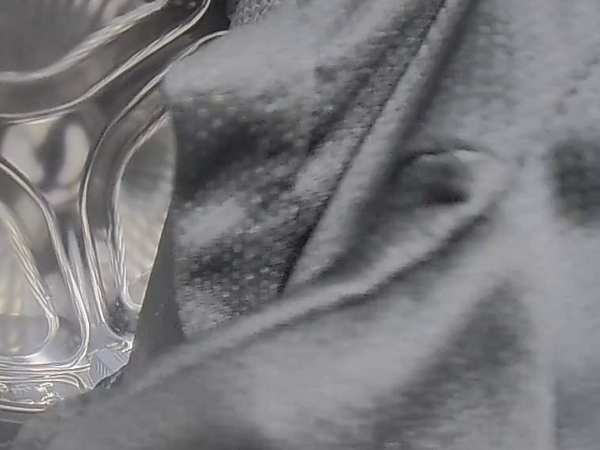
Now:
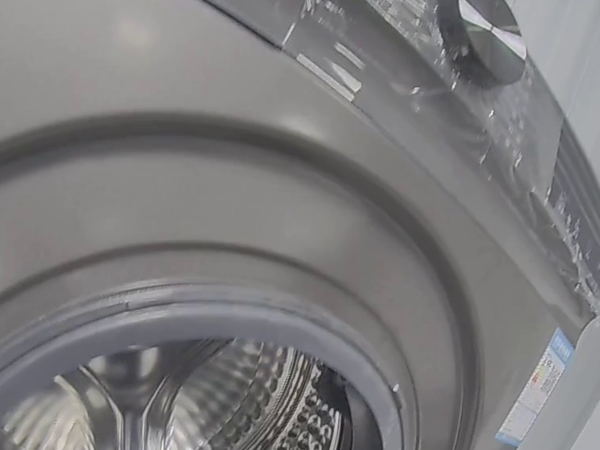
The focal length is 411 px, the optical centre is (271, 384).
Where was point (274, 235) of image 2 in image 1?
out of view
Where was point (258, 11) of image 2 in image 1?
out of view
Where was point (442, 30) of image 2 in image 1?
out of view
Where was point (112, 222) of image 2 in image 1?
out of view
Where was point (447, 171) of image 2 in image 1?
out of view
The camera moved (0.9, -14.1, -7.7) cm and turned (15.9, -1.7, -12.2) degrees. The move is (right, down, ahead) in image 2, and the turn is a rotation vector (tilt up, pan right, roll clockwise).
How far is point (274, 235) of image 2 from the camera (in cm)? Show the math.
Same point in image 1: out of view, so can't triangulate
Depth by eye: about 18.4 cm
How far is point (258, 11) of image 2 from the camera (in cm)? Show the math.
Same point in image 1: out of view, so can't triangulate
Depth by eye: about 12.4 cm
